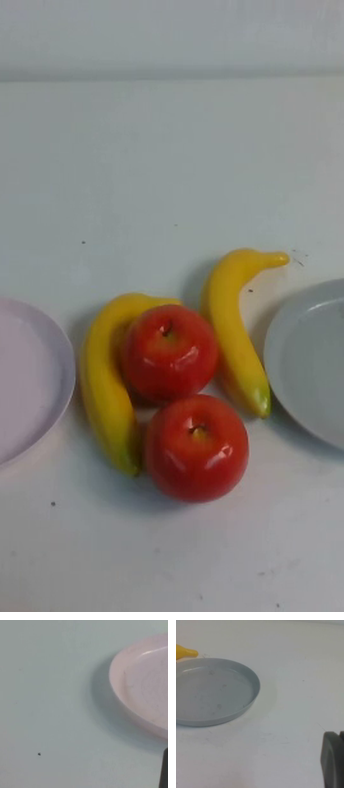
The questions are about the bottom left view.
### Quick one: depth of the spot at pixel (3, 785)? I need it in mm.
267mm

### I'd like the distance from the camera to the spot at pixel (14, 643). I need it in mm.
453mm

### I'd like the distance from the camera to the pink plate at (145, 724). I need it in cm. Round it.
30cm

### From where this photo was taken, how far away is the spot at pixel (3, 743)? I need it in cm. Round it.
30cm

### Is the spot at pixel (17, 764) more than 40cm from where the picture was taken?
No

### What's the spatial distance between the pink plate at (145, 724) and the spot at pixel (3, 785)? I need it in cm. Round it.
14cm

